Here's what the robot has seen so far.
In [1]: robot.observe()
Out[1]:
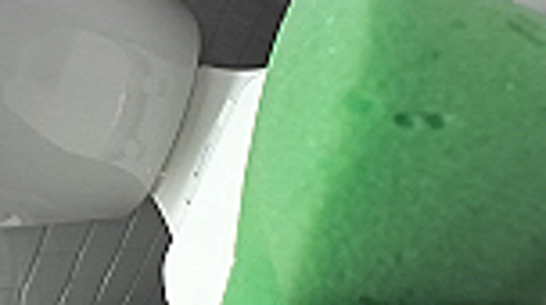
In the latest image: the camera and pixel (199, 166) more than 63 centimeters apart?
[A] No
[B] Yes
[A] No
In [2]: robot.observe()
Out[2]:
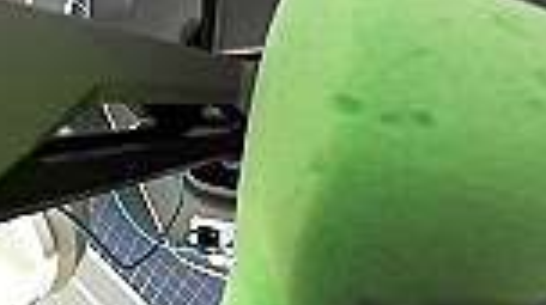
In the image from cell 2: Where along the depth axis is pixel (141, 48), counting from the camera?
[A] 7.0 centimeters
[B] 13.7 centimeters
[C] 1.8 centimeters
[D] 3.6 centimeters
[B] 13.7 centimeters
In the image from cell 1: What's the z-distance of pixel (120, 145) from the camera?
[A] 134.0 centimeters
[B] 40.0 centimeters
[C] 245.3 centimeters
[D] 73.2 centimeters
[B] 40.0 centimeters
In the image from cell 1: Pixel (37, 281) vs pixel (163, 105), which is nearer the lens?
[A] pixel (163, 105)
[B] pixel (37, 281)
[A] pixel (163, 105)
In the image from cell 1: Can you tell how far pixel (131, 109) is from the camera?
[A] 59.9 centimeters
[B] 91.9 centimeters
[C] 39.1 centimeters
[C] 39.1 centimeters
